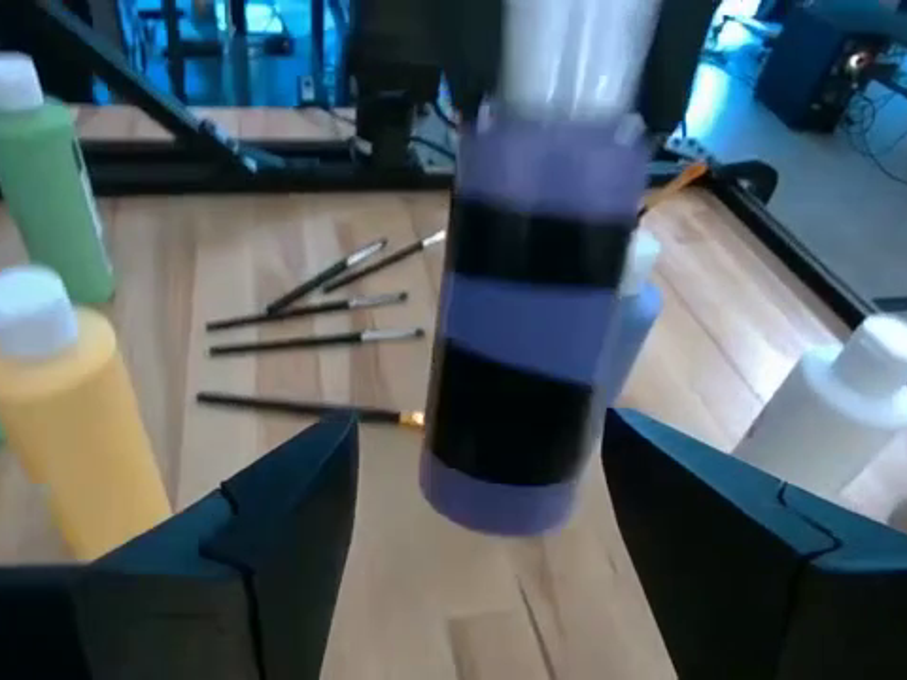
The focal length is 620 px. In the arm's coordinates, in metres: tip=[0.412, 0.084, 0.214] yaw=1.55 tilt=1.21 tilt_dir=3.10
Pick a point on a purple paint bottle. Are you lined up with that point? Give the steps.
Purple paint bottle: pixel (550, 167)
Going straight down, the gripper lands at: (497, 441)
Offset right in the image ≈ 0.004 m
Offset up in the image ≈ 0.014 m
Image right, in the arm's axes = (cos(yaw), sin(yaw)) = (cos(1.55), sin(1.55)) = (0.021, 1.000)
Image up, in the arm's axes = (-sin(yaw), cos(yaw)) = (-1.000, 0.021)
Move = offset right * image right + offset up * image up = 0.004 * (0.021, 1.000) + 0.014 * (-1.000, 0.021) = (-0.014, 0.004) m
New position = tip + move = (0.412, 0.084) + (-0.014, 0.004) = (0.398, 0.088) m
Length of the move = sqrt((-0.014)^2 + 0.004^2) = 0.015 m
Lined up (within 0.02 m)? 0.015 < 0.02, so yes
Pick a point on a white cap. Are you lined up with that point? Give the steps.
White cap: pixel (21, 303)
Going straight down, the gripper lands at: (497, 441)
Offset right in the image ≈ -0.151 m
Offset up in the image ≈ 0.094 m
Image right, in the arm's axes = (cos(yaw), sin(yaw)) = (cos(1.55), sin(1.55)) = (0.021, 1.000)
Image up, in the arm's axes = (-sin(yaw), cos(yaw)) = (-1.000, 0.021)
Move = offset right * image right + offset up * image up = -0.151 * (0.021, 1.000) + 0.094 * (-1.000, 0.021) = (-0.097, -0.149) m
New position = tip + move = (0.412, 0.084) + (-0.097, -0.149) = (0.315, -0.065) m
Length of the move = sqrt((-0.097)^2 + (-0.149)^2) = 0.178 m
Lined up (within 0.02 m)? 0.178 >= 0.02, so no
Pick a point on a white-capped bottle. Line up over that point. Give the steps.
White-capped bottle: pixel (841, 407)
Going straight down, the gripper lands at: (497, 441)
Offset right in the image ≈ 0.165 m
Offset up in the image ≈ 0.105 m
Image right, in the arm's axes = (cos(yaw), sin(yaw)) = (cos(1.55), sin(1.55)) = (0.021, 1.000)
Image up, in the arm's axes = (-sin(yaw), cos(yaw)) = (-1.000, 0.021)
Move = offset right * image right + offset up * image up = 0.165 * (0.021, 1.000) + 0.105 * (-1.000, 0.021) = (-0.102, 0.167) m
New position = tip + move = (0.412, 0.084) + (-0.102, 0.167) = (0.310, 0.251) m
Length of the move = sqrt((-0.102)^2 + 0.167^2) = 0.196 m
Already lined up (within 0.02 m)? 0.196 >= 0.02, so no
